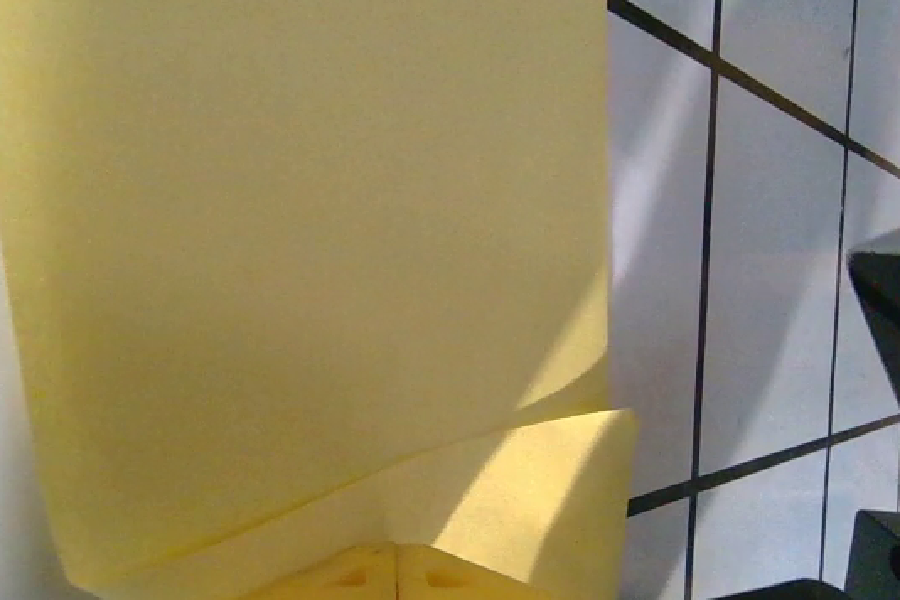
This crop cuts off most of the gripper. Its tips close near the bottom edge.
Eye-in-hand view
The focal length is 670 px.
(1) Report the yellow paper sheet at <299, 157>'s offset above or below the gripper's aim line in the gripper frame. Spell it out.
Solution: six centimetres up
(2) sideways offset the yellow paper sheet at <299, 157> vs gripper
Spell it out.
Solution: one centimetre to the left
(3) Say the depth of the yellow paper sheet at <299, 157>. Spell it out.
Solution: eight centimetres
